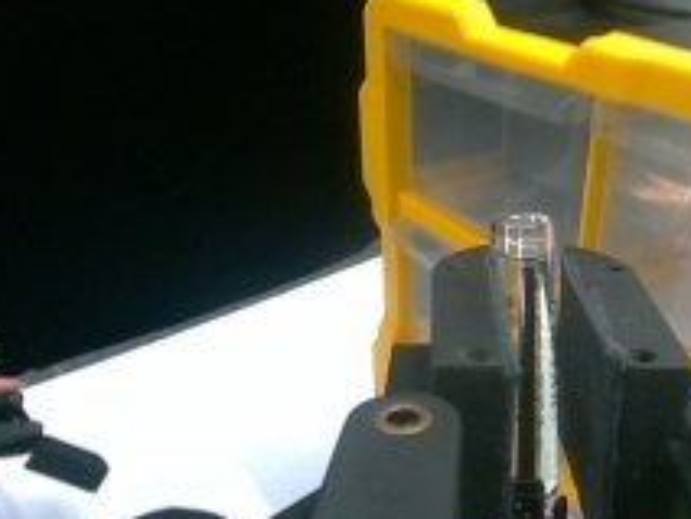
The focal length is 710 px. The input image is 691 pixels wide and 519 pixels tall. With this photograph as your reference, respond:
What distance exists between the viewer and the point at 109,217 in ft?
4.000

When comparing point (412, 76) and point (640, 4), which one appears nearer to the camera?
point (640, 4)

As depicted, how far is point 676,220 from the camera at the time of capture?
22.1cm

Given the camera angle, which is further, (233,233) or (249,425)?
(233,233)

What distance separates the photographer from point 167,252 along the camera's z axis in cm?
130.0

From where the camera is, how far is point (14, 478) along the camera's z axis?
51.0 centimetres

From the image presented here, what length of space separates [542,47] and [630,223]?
0.071 metres

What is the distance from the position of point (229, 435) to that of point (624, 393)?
48.4 cm

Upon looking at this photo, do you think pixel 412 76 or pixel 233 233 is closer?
pixel 412 76

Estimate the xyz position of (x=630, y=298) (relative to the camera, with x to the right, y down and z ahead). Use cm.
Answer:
(3.6, 0.5, 8.5)

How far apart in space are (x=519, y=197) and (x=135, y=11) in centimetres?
97.1

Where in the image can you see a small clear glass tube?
(529,354)

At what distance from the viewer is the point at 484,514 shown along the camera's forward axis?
3.11 inches

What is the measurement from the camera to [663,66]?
0.662 ft

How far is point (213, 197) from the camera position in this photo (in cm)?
130.2

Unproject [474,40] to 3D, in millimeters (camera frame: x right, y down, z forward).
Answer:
(50, -84, 269)

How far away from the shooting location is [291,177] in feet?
4.491

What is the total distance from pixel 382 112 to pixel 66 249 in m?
0.975
